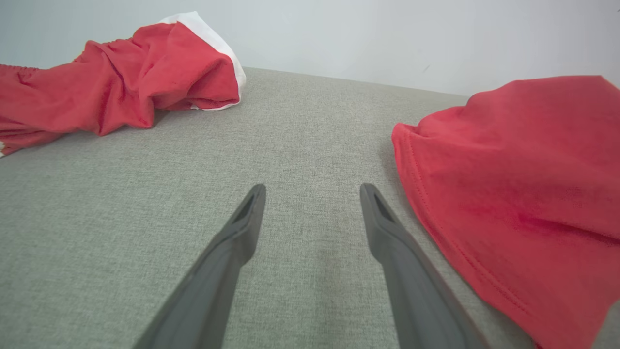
- In three-dimensional space, how far apart are the spot at pixel x=215, y=160 and the garment seen at x=523, y=184?
- 0.234 m
- Tell me the distance from the camera to the garment seen at x=523, y=184.
- 0.154 m
- I'm checking: the spot at pixel x=101, y=274 further than 0.09 m from the camera? True or false?
- True
